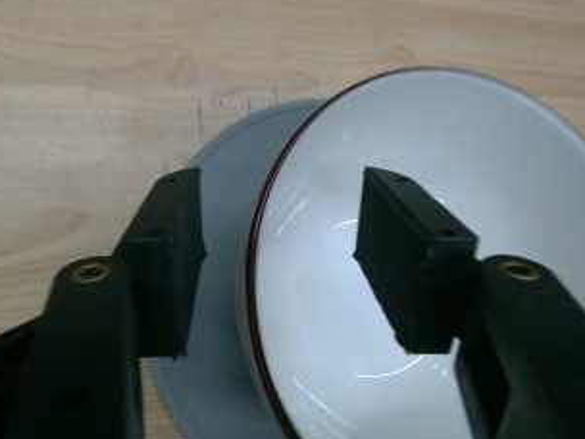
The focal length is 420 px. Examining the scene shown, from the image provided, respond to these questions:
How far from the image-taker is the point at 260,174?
6.40 inches

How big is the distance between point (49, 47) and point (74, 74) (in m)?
0.014

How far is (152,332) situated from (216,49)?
0.425ft

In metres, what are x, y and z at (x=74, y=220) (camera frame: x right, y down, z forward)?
(-0.076, 0.000, 0.139)

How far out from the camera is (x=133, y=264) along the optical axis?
76 millimetres

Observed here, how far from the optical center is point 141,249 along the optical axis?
0.075 metres

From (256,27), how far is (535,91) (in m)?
0.148

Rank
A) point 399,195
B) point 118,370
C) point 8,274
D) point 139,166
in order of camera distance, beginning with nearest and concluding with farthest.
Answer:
point 118,370 → point 399,195 → point 8,274 → point 139,166

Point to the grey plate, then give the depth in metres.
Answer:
(235, 164), 0.159 metres

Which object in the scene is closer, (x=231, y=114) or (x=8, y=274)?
(x=8, y=274)

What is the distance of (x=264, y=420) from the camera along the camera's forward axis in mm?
145

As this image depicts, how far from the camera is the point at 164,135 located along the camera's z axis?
155mm

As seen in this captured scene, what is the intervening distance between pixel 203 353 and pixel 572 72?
24.0 cm

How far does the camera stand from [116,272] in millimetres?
72

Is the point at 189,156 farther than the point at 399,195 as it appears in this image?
Yes

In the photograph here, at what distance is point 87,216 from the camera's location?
14.0 centimetres

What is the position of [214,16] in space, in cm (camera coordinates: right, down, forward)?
(-3.3, -8.6, 17.3)

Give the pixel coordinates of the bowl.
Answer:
(474,208)

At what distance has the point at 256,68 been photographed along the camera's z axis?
17.4 cm
